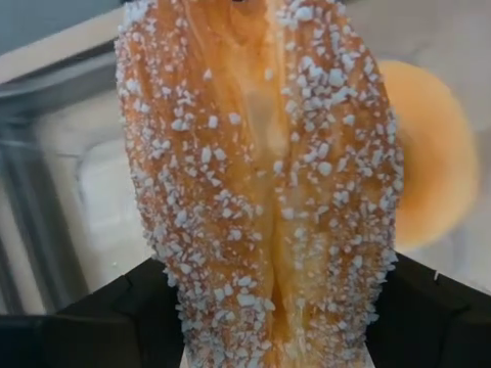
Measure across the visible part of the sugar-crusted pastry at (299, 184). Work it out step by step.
Real size ≈ 5.5 cm
Edge pixels: (134, 184), (401, 184)
Size in pixels = 401 - 134 = 267 px
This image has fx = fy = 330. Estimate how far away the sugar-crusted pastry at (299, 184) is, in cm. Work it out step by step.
Depth = focal length × real size / size in pixels = 330 × 5.5 / 267 = 6.8 cm
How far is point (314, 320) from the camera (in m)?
0.07
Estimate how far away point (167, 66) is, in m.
0.06
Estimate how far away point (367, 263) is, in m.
0.07
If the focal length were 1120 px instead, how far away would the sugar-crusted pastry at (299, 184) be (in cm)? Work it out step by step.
Depth = focal length × real size / size in pixels = 1120 × 5.5 / 267 = 23.1 cm
